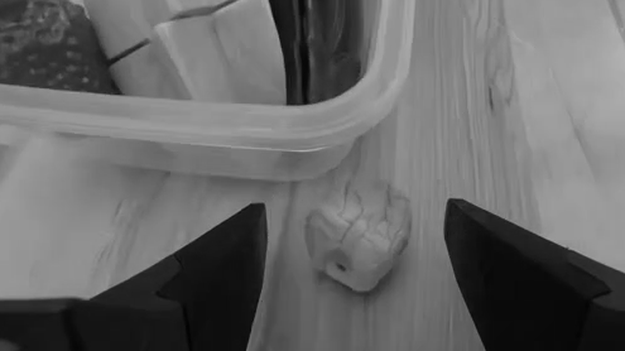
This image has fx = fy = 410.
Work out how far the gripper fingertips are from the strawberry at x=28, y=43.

Distance is 9.0 cm.

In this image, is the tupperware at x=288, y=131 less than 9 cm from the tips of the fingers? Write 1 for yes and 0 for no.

1

